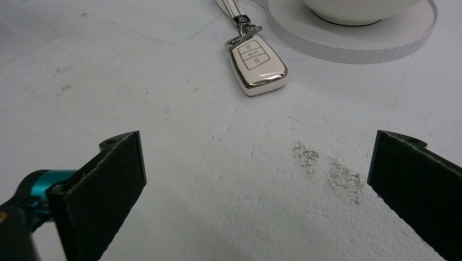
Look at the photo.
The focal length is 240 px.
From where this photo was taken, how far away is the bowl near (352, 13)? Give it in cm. 20.4
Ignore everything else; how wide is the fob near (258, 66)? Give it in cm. 3.9
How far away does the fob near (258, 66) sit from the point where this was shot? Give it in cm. 19.7
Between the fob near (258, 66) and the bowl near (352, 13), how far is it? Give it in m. 0.096
